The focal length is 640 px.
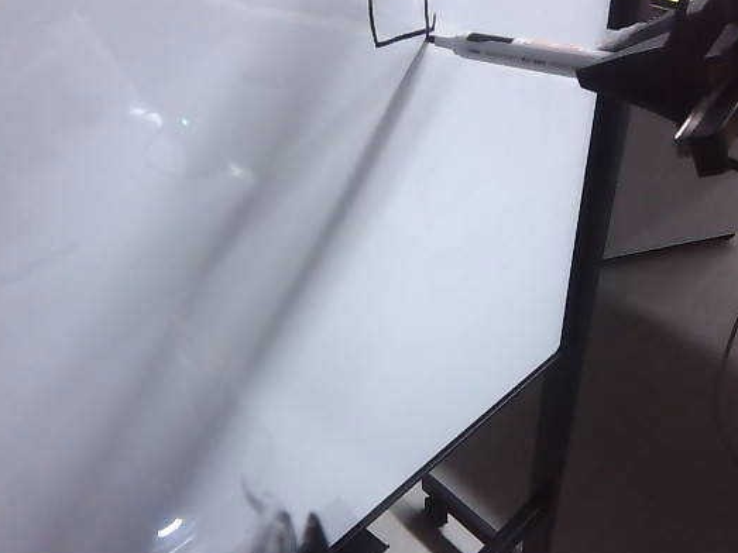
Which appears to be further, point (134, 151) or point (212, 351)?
point (212, 351)

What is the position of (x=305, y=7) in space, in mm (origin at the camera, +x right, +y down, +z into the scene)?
(-32, -135, 324)

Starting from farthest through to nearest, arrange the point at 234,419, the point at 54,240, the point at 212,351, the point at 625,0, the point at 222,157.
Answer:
the point at 625,0 > the point at 234,419 > the point at 212,351 > the point at 222,157 > the point at 54,240

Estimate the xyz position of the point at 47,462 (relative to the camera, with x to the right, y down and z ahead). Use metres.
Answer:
(-0.168, 0.097, 0.332)

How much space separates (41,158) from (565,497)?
4.309 ft

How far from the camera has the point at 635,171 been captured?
169.4 centimetres

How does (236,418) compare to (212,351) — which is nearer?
(212,351)

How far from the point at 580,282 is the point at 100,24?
566 millimetres

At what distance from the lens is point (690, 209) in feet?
5.97

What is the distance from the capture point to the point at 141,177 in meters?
0.30

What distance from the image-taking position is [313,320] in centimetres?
43.1

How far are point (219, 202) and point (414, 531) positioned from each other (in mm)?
1183

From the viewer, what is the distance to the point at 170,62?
0.29 m

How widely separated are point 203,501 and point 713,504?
4.010 ft

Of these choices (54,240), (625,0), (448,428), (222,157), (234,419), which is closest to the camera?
(54,240)

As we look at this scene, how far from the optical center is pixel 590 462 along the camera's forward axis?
4.604ft

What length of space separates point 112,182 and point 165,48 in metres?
0.07

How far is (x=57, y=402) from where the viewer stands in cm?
32.1

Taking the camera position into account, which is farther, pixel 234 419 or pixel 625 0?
pixel 625 0

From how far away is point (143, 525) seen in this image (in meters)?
0.40

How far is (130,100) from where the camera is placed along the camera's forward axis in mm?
282

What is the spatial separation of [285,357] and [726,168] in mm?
283

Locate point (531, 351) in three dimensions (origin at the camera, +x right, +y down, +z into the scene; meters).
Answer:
(0.178, 0.083, 0.705)
